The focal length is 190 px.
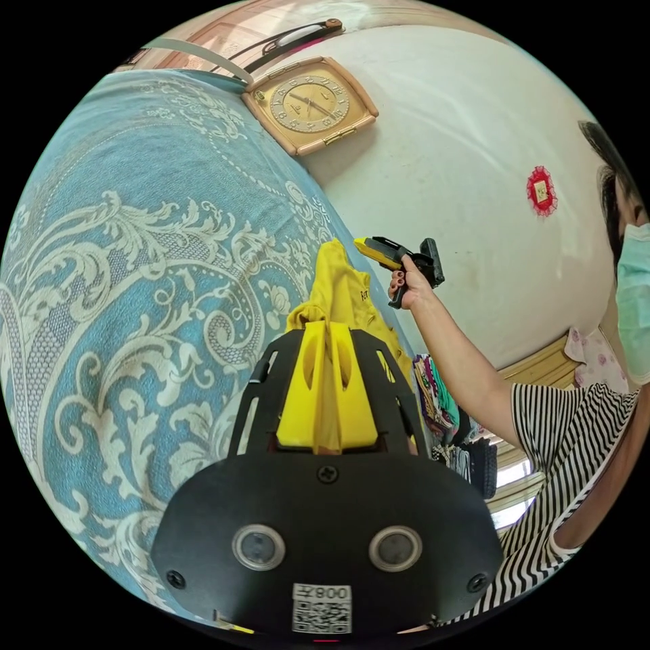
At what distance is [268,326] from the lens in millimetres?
241

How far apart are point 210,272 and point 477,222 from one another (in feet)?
4.215

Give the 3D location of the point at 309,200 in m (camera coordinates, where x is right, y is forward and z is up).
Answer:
(-0.069, 0.577, 0.461)

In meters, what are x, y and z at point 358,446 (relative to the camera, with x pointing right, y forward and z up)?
(0.011, 0.062, -0.042)

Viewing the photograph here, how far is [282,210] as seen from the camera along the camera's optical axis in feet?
1.264

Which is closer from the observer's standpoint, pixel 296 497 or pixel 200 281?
pixel 296 497

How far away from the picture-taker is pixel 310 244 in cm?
45.6

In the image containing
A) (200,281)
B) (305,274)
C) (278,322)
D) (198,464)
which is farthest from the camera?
(305,274)

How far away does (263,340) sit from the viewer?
0.225m

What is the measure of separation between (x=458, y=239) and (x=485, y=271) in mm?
319

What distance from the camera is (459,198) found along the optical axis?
0.733 metres

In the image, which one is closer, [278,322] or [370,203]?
[278,322]

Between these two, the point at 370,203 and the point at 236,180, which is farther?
the point at 370,203

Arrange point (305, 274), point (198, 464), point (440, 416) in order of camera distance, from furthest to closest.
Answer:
point (440, 416)
point (305, 274)
point (198, 464)

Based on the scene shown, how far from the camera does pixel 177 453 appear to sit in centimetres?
9.7

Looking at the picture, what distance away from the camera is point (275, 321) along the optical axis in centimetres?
25.8

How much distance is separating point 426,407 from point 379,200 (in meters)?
1.210

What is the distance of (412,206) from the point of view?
821 millimetres

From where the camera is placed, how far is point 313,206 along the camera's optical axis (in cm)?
59.0

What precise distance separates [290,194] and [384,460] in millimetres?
612

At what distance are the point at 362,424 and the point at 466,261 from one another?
131.6 centimetres

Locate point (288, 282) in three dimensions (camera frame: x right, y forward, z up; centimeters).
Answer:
(-7.1, 31.6, 8.3)

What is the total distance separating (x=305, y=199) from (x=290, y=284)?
424mm
